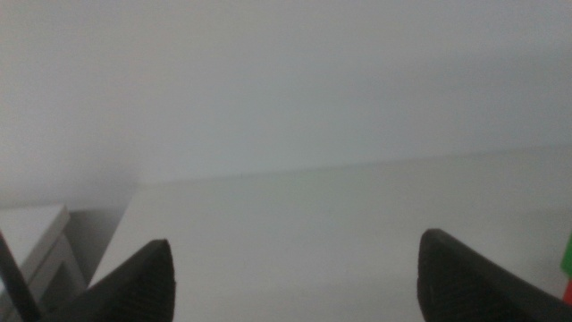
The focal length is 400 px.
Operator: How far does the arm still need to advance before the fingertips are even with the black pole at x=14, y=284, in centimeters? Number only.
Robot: 25.3
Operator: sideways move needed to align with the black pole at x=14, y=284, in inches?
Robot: left by 11.4
